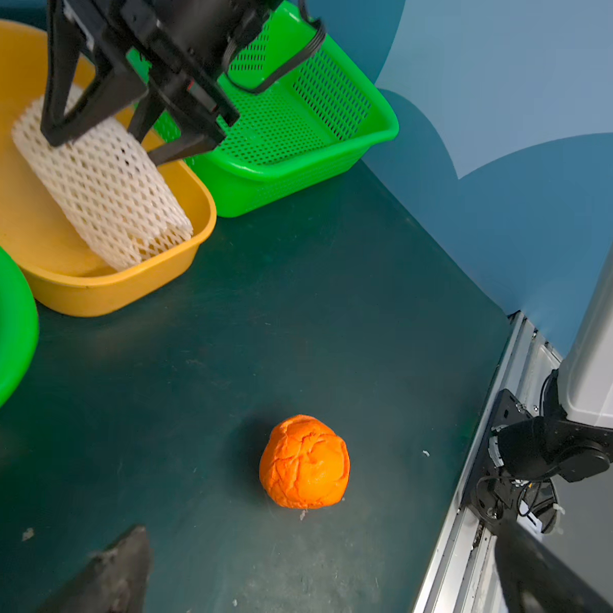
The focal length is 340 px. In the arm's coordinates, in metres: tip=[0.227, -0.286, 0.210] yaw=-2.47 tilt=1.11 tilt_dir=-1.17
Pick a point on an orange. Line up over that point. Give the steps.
Orange: at (304, 469)
Where the gripper would land: (191, 546)
Error right in the image ≈ 0.060 m
Error up in the image ≈ 0.045 m
Image right, in the arm's axes = (cos(yaw), sin(yaw)) = (cos(-2.47), sin(-2.47)) = (-0.783, -0.622)
Image up, in the arm's axes = (-sin(yaw), cos(yaw)) = (0.622, -0.783)
Move = error right × image right + error up × image up = 0.060 × (-0.783, -0.622) + 0.045 × (0.622, -0.783) = (-0.019, -0.073) m
New position = tip + move = (0.227, -0.286) + (-0.019, -0.073) = (0.208, -0.359) m
Distance to move = √((-0.019)² + (-0.073)²) = 0.075 m
Lined up to begin with (within 0.02 m)? 0.075 ≥ 0.02, so no
